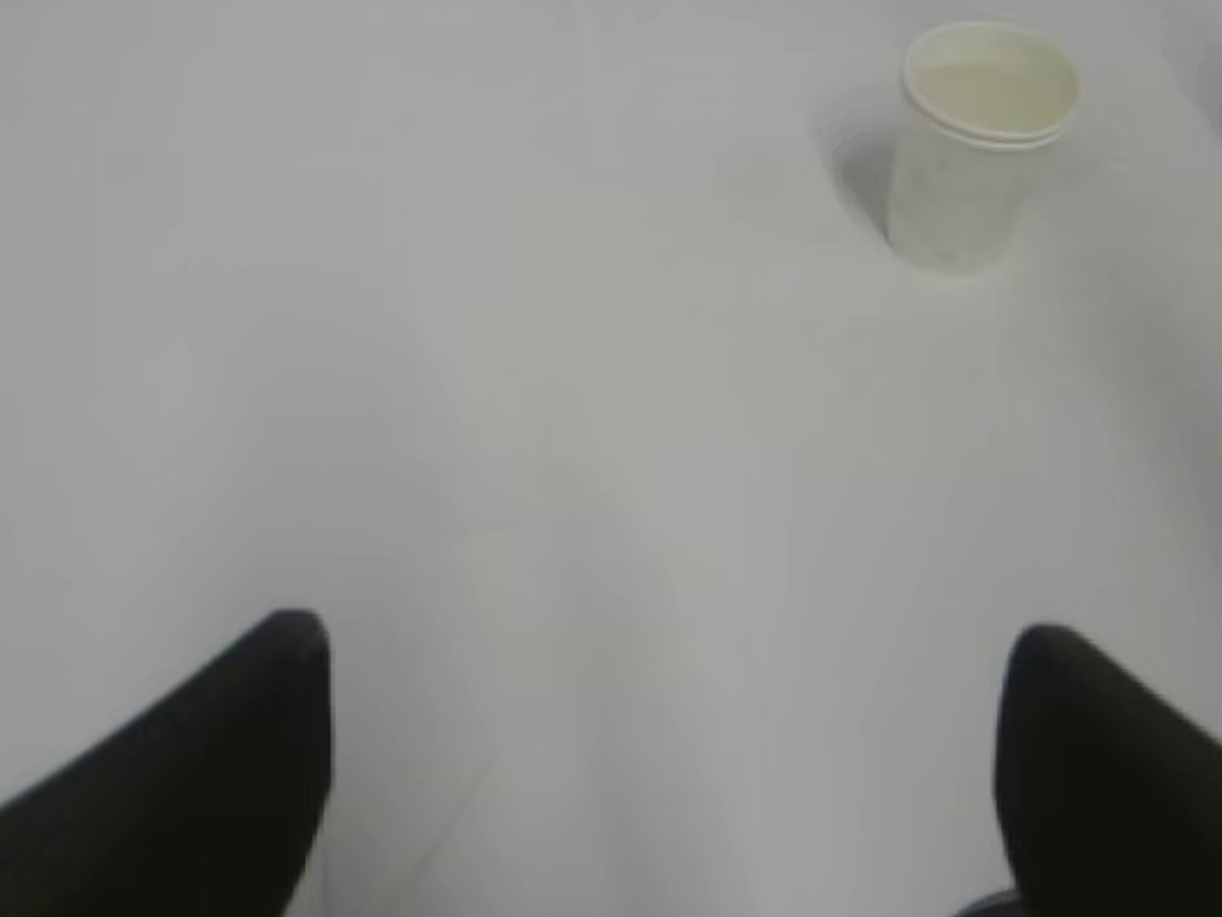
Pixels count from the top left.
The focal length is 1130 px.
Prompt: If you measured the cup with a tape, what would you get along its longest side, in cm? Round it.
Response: 10 cm.

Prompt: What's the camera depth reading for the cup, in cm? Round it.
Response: 45 cm.

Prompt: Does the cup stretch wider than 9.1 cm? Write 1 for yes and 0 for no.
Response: 0

